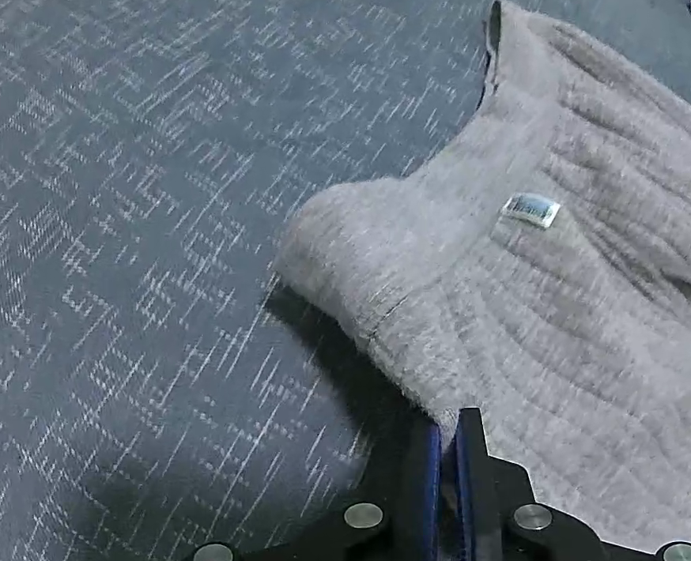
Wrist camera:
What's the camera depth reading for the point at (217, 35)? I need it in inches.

8.6 inches from the camera.

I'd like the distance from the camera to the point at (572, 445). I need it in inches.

I'd say 6.1 inches.

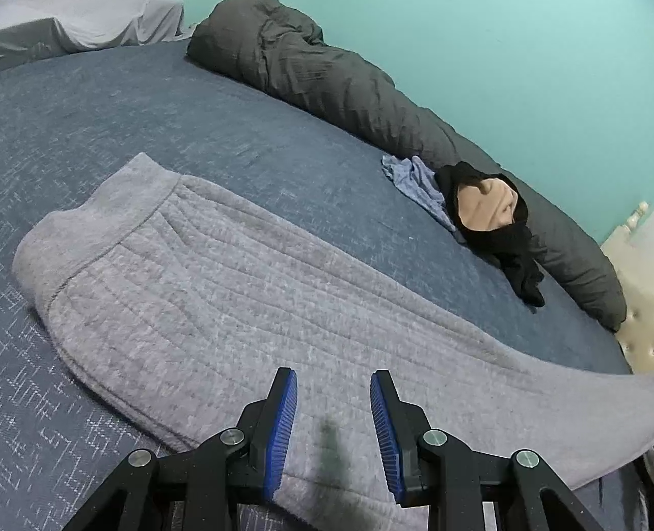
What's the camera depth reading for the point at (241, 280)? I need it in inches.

8.1 inches from the camera.

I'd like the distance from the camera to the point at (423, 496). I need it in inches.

I'd say 2.3 inches.

